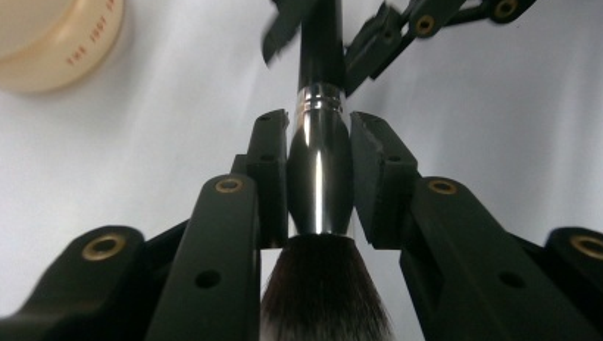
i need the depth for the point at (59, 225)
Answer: 17.3cm
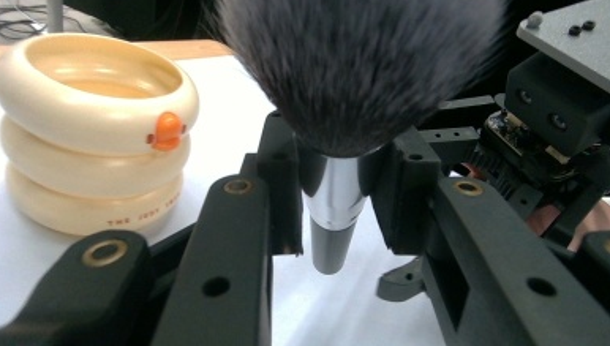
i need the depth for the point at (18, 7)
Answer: 178.9cm
